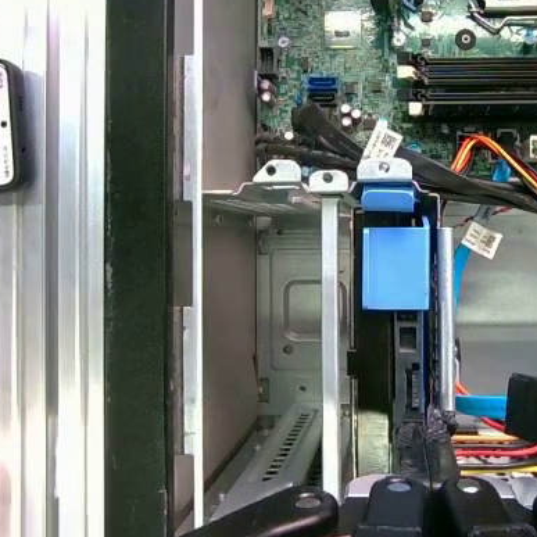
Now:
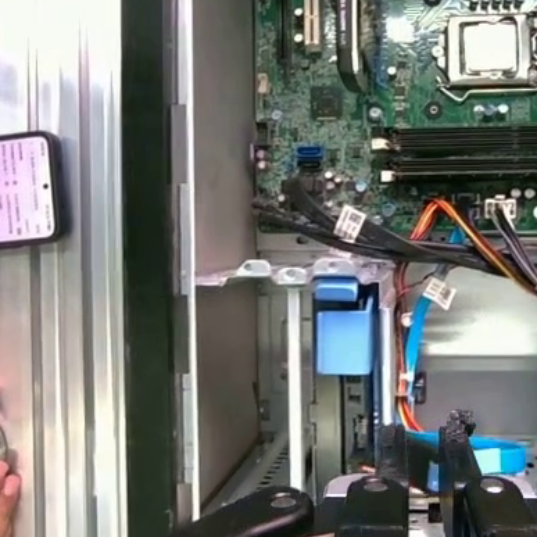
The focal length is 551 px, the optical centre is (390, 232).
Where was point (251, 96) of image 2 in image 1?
[254, 19]
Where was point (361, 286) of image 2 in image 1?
[418, 196]
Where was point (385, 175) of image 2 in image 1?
[413, 107]
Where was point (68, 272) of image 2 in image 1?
[29, 229]
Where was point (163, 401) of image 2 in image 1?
[157, 341]
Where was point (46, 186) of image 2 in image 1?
[4, 124]
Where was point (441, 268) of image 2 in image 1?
[483, 211]
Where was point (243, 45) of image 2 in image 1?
out of view
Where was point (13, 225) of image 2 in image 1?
out of view
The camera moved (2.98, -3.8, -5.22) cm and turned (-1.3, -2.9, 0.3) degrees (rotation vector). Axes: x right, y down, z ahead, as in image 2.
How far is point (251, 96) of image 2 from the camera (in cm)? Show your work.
Match in image 1: (254, 19)
Lens distortion: small
With the camera's turn undone = (254, 19) rotated by (1.3, 2.9, -0.3) degrees = (281, 8)
Disparity in y = 8 - 96 = -88 px
Pixels from centre = 8 - 232 = -224 px
Depth = (focal length * move down - pixels from centre * move ahead) / disparity = (551 * (-3.8) - (-224) * (-5.22)) / (-88) = (-2093.8 - 1169.28) / (-88) = -3263.08 / (-88) = 37.1 cm
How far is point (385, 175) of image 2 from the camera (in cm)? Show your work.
Match in image 1: (413, 107)
Lens distortion: small
With the camera's turn undone = (413, 107) rotated by (1.3, 2.9, -0.3) degrees = (441, 93)
Disparity in y = 93 - 175 = -82 px
Pixels from centre = 93 - 232 = -139 px
Depth = (focal length * move down - pixels from centre * move ahead) / disparity = (551 * (-3.8) - (-139) * (-5.22)) / (-82) = (-2093.8 - 725.58) / (-82) = -2819.38 / (-82) = 34.4 cm
